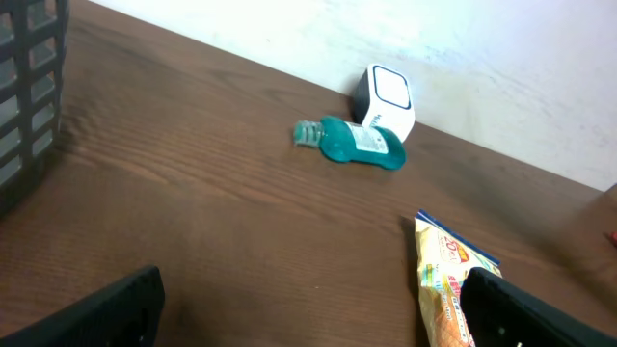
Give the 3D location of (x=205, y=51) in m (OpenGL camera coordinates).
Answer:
(-0.176, 0.207, -0.525)

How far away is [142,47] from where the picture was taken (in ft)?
1.49

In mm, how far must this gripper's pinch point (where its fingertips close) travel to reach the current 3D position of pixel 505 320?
52

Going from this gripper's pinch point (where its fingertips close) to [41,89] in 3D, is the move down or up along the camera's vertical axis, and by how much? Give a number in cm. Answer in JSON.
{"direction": "up", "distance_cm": 8.6}

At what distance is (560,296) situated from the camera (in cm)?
41.9

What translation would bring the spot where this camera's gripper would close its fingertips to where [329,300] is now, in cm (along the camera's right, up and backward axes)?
(1.7, -7.6, -17.8)

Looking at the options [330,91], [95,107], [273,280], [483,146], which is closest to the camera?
[273,280]

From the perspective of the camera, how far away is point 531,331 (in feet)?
0.22

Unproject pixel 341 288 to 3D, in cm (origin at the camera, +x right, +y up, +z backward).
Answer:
(2.9, -10.5, -28.8)

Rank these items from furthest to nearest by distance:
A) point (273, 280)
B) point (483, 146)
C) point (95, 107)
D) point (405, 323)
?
point (483, 146) → point (95, 107) → point (405, 323) → point (273, 280)

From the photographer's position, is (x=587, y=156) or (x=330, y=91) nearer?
(x=330, y=91)

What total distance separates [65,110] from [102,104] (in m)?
0.04

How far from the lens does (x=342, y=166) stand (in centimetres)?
43.7

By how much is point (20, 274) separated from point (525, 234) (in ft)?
2.04

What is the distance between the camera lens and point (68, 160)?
10.63 inches

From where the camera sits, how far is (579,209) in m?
0.70

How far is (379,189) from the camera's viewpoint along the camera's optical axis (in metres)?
0.43

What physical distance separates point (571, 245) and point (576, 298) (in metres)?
0.16

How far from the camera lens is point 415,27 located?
0.56m

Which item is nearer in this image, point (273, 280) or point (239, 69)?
point (273, 280)

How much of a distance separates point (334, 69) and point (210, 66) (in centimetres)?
23.0

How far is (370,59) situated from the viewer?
1.931 ft

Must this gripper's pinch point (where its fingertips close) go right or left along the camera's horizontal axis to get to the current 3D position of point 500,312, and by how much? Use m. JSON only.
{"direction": "right", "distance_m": 0.048}

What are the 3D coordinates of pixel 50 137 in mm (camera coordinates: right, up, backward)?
(-185, 27, -220)

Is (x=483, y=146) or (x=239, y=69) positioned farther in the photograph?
(x=483, y=146)

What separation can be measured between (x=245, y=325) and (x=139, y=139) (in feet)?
0.71

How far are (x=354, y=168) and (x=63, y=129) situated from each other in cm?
33.4
